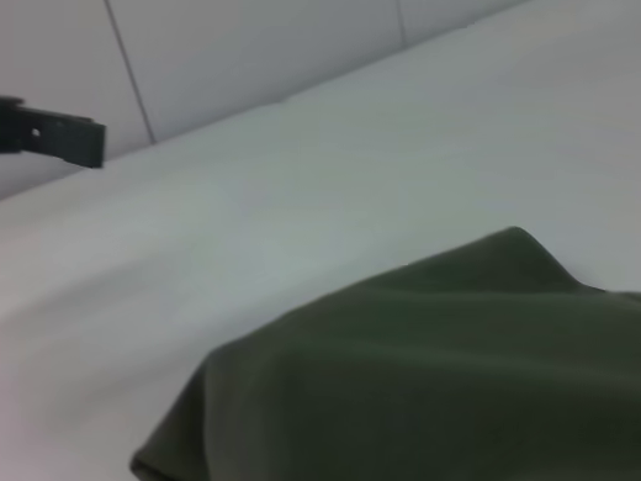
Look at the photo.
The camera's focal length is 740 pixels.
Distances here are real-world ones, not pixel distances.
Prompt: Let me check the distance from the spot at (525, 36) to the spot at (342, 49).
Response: Roughly 9.2 in.

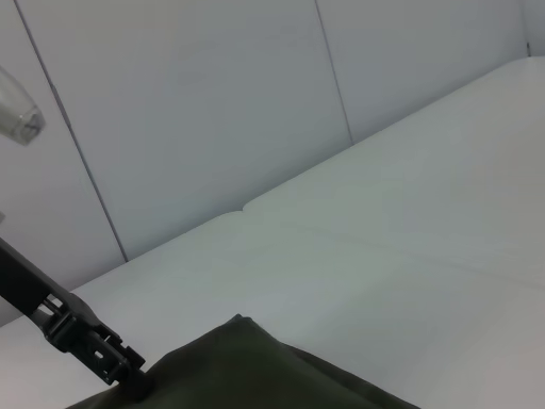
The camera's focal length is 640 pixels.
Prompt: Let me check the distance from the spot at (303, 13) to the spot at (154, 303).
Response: Roughly 18.5 in.

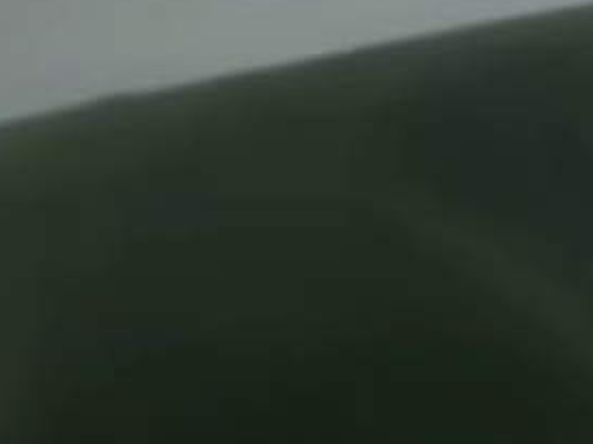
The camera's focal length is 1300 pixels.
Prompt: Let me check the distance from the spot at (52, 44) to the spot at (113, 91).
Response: Roughly 0.6 in.

